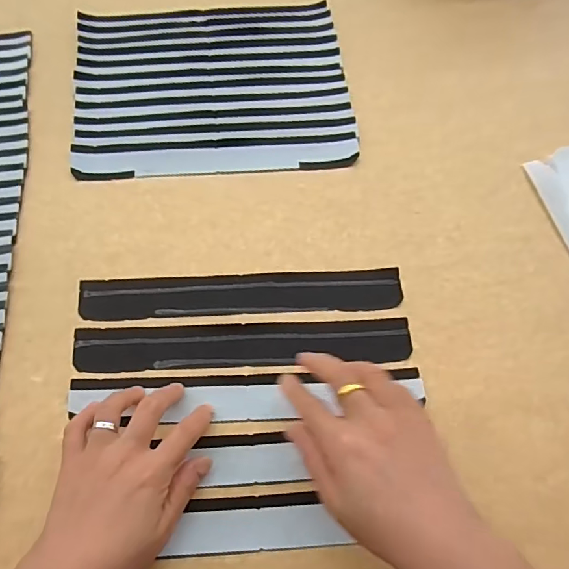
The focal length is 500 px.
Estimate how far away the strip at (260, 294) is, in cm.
41.1
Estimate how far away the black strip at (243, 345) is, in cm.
39.2
